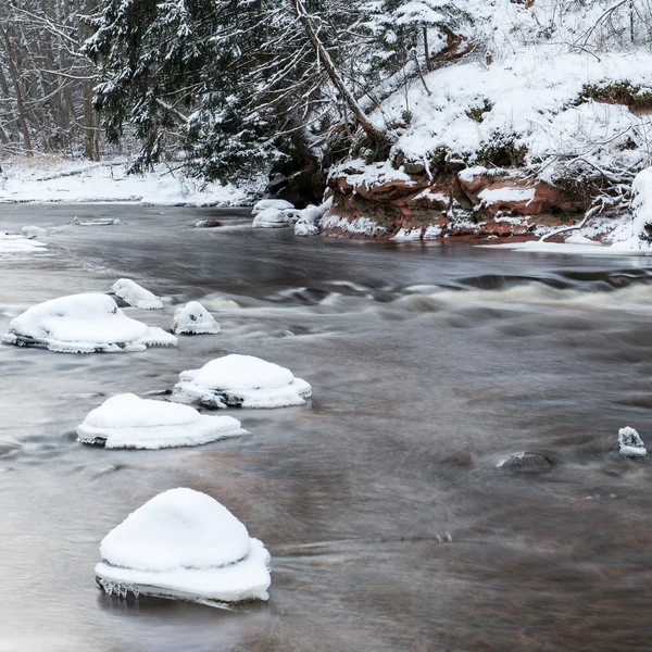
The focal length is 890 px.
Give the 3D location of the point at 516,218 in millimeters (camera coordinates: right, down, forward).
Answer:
(3059, -1717, 14320)

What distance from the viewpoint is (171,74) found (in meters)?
18.2

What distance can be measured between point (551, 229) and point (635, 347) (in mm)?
6579

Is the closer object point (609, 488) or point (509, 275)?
point (609, 488)

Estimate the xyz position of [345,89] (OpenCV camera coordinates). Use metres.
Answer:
(0.34, -4.27, 16.12)

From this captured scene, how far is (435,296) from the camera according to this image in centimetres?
1024

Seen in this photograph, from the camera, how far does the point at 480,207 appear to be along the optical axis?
14562mm

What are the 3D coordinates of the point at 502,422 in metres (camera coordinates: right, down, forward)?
(1.04, 0.56, 5.24)

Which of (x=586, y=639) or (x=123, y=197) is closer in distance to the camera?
(x=586, y=639)

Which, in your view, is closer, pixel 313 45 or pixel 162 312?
pixel 162 312

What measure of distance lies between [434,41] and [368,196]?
3767mm

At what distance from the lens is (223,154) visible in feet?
62.0

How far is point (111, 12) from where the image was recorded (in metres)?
17.8

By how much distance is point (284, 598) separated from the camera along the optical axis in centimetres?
300

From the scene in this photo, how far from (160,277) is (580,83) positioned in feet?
25.5

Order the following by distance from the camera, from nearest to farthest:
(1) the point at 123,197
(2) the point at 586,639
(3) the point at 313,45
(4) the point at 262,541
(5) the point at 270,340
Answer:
(2) the point at 586,639 → (4) the point at 262,541 → (5) the point at 270,340 → (3) the point at 313,45 → (1) the point at 123,197

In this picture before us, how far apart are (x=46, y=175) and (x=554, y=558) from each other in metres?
34.6

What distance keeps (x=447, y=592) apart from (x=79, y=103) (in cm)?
4679

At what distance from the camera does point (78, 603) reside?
2945 millimetres

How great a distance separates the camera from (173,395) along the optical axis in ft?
18.3

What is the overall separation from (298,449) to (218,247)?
1128 centimetres

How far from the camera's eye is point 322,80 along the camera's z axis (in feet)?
55.2

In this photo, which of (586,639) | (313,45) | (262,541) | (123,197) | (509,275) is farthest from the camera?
(123,197)
